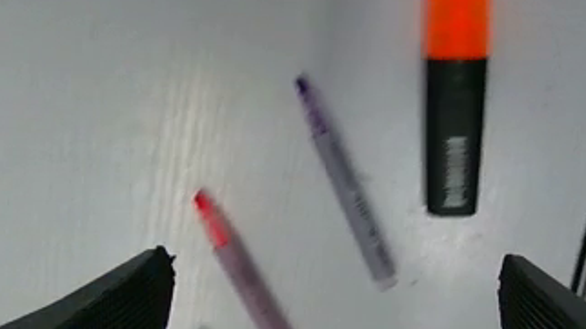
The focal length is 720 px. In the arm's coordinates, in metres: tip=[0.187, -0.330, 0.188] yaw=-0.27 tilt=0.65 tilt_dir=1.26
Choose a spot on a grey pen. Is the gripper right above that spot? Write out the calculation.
Grey pen: at (328, 144)
Spot straight below the gripper: (337, 127)
Error right in the picture ≈ -0.004 m
Error up in the picture ≈ -0.008 m
Picture right, in the arm's axes = (cos(yaw), sin(yaw)) = (cos(-0.27), sin(-0.27)) = (0.964, -0.267)
Picture up, in the arm's axes = (-sin(yaw), cos(yaw)) = (0.267, 0.964)
Move = error right · picture right + error up · picture up = -0.004 · (0.964, -0.267) + (-0.008) · (0.267, 0.964) = (-0.006, -0.007) m
New position = tip + move = (0.187, -0.330) + (-0.006, -0.007) = (0.181, -0.337) m
Length of the move = √((-0.006)² + (-0.007)²) = 0.009 m
Lined up (within 0.02 m)? 0.009 < 0.02, so yes
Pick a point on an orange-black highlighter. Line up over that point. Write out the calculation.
Orange-black highlighter: at (457, 2)
Spot straight below the gripper: (337, 127)
Error right in the picture ≈ 0.051 m
Error up in the picture ≈ 0.055 m
Picture right, in the arm's axes = (cos(yaw), sin(yaw)) = (cos(-0.27), sin(-0.27)) = (0.964, -0.267)
Picture up, in the arm's axes = (-sin(yaw), cos(yaw)) = (0.267, 0.964)
Move = error right · picture right + error up · picture up = 0.051 · (0.964, -0.267) + 0.055 · (0.267, 0.964) = (0.064, 0.039) m
New position = tip + move = (0.187, -0.330) + (0.064, 0.039) = (0.251, -0.291) m
Length of the move = √(0.064² + 0.039²) = 0.075 m
Already lined up (within 0.02 m)? 0.075 ≥ 0.02, so no
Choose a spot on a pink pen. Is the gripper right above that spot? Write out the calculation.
Pink pen: at (262, 308)
Spot straight below the gripper: (337, 127)
Error right in the picture ≈ -0.035 m
Error up in the picture ≈ -0.090 m
Picture right, in the arm's axes = (cos(yaw), sin(yaw)) = (cos(-0.27), sin(-0.27)) = (0.964, -0.267)
Picture up, in the arm's axes = (-sin(yaw), cos(yaw)) = (0.267, 0.964)
Move = error right · picture right + error up · picture up = -0.035 · (0.964, -0.267) + (-0.090) · (0.267, 0.964) = (-0.058, -0.077) m
New position = tip + move = (0.187, -0.330) + (-0.058, -0.077) = (0.129, -0.407) m
Length of the move = √((-0.058)² + (-0.077)²) = 0.096 m
Lined up (within 0.02 m)? 0.096 ≥ 0.02, so no
